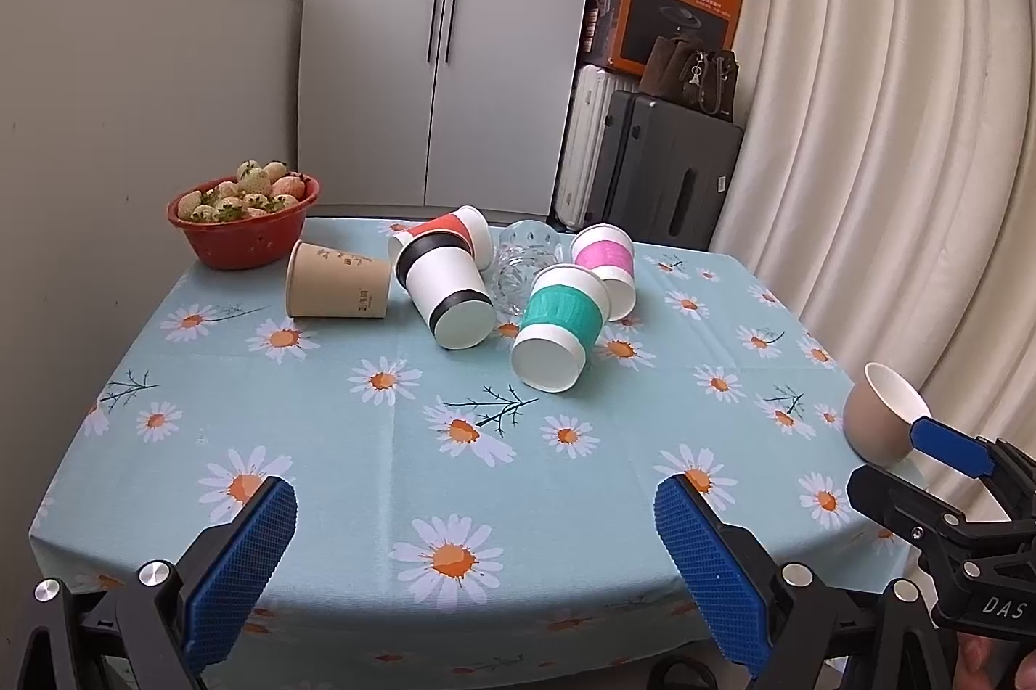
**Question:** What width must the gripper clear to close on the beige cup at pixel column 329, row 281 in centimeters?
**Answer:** 5.6 cm.

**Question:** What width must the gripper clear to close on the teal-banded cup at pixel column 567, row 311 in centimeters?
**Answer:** 5.8 cm.

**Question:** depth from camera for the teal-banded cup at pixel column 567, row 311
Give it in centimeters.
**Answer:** 33.5 cm.

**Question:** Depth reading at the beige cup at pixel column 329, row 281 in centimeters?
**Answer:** 35.5 cm.

